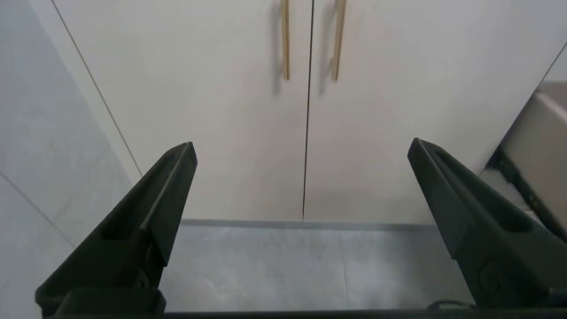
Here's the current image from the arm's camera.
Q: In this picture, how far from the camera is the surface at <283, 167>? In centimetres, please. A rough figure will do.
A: 66
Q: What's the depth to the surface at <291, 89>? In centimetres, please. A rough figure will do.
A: 52
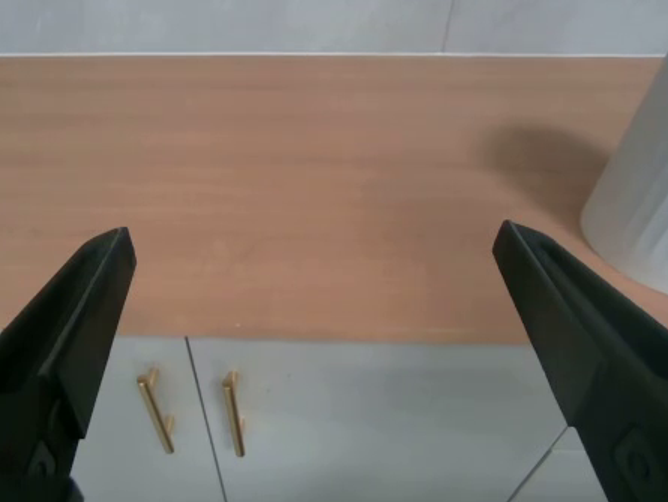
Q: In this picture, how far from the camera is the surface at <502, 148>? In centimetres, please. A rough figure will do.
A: 62
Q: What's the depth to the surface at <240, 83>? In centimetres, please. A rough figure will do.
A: 73
